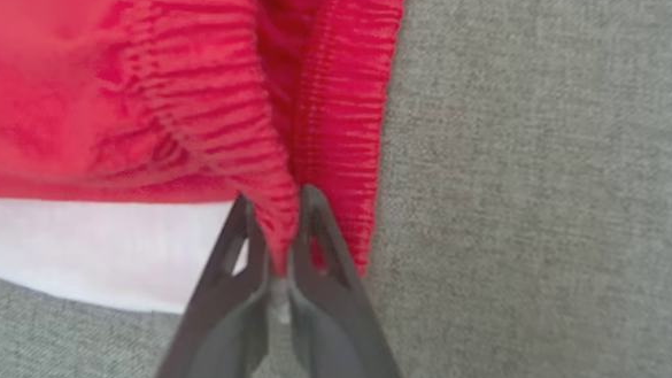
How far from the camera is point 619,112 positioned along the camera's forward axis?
100mm

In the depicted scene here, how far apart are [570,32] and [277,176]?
60 millimetres

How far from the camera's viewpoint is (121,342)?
0.117 metres

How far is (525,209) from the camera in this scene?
10.1 centimetres

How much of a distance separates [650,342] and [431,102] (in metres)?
0.053

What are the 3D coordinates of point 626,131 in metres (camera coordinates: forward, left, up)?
(0.100, -0.050, 0.010)

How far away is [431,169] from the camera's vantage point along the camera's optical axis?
105 mm

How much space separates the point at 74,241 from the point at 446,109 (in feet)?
0.269

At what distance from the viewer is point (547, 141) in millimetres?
102

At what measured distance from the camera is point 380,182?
0.107 meters

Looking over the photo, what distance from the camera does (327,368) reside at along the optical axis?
2.72 inches

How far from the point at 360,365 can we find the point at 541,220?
49 mm

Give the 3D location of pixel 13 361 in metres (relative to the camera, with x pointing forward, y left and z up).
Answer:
(0.124, 0.072, -0.039)

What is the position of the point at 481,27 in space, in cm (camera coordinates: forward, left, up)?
(10.7, -2.8, 3.1)

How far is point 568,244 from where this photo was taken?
99mm

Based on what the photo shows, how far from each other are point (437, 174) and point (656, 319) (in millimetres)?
42

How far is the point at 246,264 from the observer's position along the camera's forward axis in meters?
0.083
